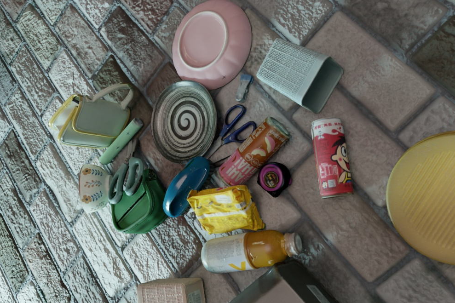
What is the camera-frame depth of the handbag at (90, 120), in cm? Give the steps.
Edge pixels: (48, 122), (130, 101)
Real size across the view ~ 18.8 cm
Apparent size = sqrt((130 - 48)**2 + (122 - 101)**2) = 85 px
Focal length ~ 420 px
Depth = focal length * real size / apparent size = 420 * 18.8 / 85 = 92.9 cm
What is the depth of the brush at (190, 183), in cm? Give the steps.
Edge pixels: (204, 157), (166, 214)
Real size across the view ~ 13.7 cm
Apparent size = sqrt((204 - 166)**2 + (214 - 157)**2) = 69 px
Depth = focal length * real size / apparent size = 420 * 13.7 / 69 = 83.4 cm
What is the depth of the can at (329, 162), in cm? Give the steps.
Edge pixels: (325, 118), (337, 196)
Real size across the view ~ 13.4 cm
Apparent size = sqrt((337 - 325)**2 + (196 - 118)**2) = 79 px
Depth = focal length * real size / apparent size = 420 * 13.4 / 79 = 71.2 cm
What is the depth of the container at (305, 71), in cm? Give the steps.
Edge pixels: (267, 54), (332, 92)
Real size across the view ~ 13.3 cm
Apparent size = sqrt((332 - 267)**2 + (92 - 54)**2) = 75 px
Depth = focal length * real size / apparent size = 420 * 13.3 / 75 = 74.5 cm
